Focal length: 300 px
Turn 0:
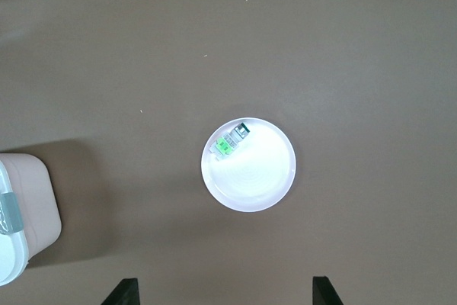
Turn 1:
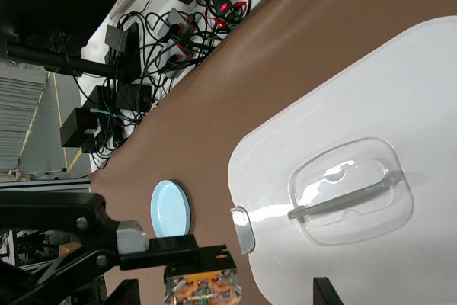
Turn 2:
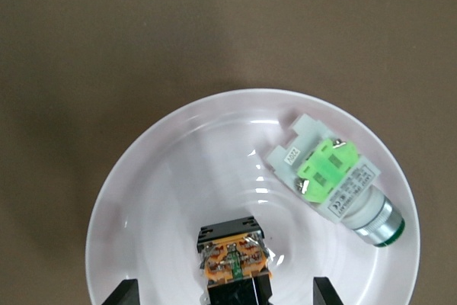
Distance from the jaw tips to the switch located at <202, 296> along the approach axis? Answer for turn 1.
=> Approximately 1.4 cm.
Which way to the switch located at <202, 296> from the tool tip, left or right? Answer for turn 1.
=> Looks like left.
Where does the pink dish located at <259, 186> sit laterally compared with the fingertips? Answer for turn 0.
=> For the pink dish located at <259, 186>: 4.2 cm to the right.
